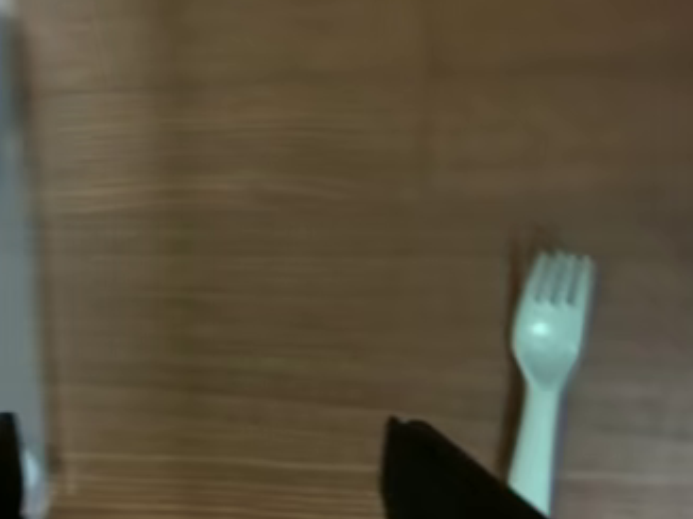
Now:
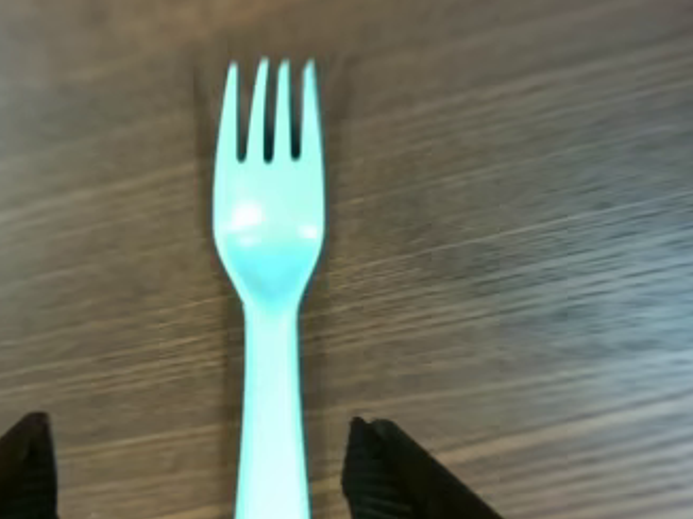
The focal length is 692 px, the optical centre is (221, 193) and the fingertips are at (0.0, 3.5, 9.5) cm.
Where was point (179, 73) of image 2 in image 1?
[504, 238]
